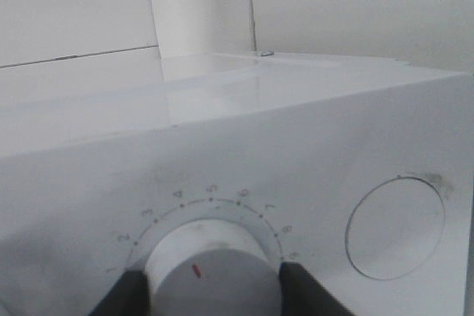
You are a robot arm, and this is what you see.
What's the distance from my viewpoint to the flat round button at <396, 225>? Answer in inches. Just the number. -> 5.4
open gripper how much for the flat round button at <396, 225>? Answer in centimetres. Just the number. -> 3.6
